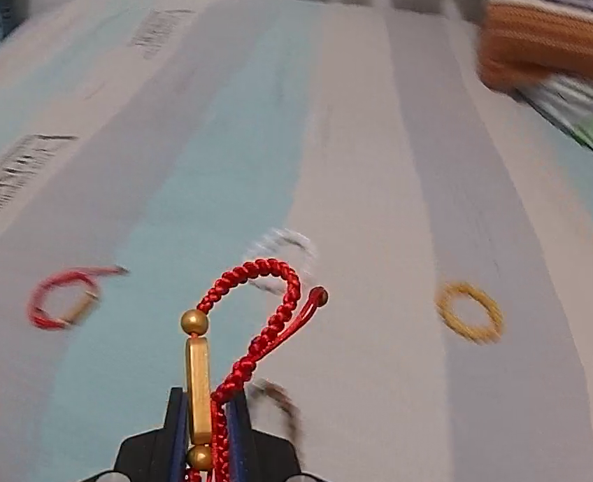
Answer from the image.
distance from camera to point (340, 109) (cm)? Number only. 64.1
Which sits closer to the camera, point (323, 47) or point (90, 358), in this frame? point (90, 358)
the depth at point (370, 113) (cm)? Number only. 64.3
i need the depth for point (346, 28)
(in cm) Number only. 90.4
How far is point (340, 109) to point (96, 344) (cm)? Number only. 49.3
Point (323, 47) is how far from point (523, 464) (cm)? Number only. 79.5
